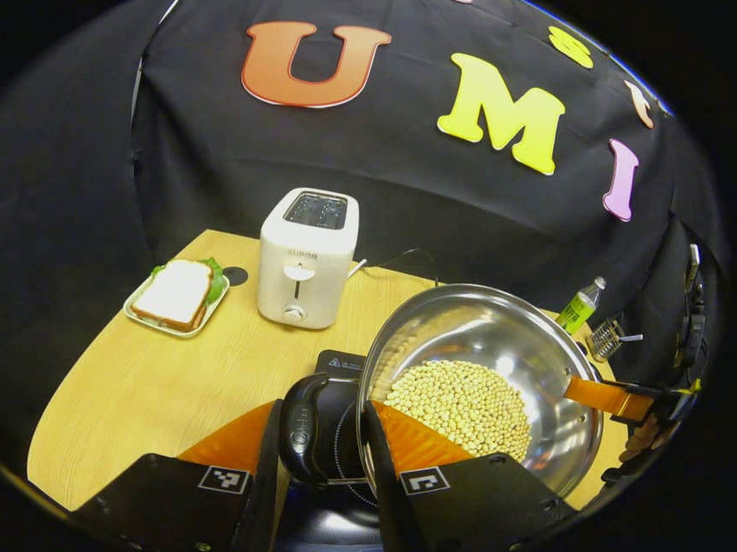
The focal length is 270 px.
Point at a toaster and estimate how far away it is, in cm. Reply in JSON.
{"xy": [307, 258], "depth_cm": 30.3}
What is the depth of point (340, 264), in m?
0.31
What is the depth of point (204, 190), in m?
0.55
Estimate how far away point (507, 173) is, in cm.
47.9
